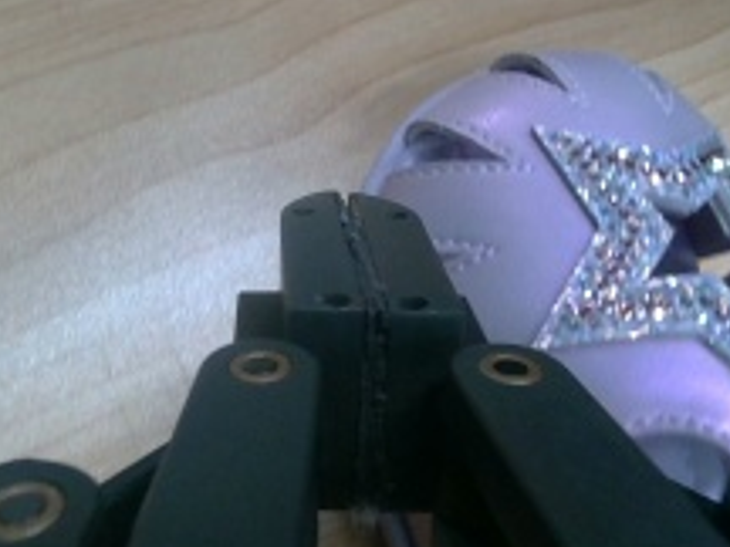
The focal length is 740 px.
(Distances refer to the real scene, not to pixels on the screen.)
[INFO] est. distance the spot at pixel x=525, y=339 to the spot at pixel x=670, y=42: 113 millimetres
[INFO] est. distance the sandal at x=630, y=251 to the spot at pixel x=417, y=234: 26 millimetres
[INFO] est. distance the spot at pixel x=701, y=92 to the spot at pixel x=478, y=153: 89 millimetres
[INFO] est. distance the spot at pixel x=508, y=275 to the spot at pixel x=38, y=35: 101 millimetres
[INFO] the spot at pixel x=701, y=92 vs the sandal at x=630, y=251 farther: the spot at pixel x=701, y=92
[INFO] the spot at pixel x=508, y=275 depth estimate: 97 millimetres
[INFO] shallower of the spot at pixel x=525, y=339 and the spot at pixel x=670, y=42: the spot at pixel x=525, y=339
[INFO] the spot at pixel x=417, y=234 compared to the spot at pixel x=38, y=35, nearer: the spot at pixel x=417, y=234
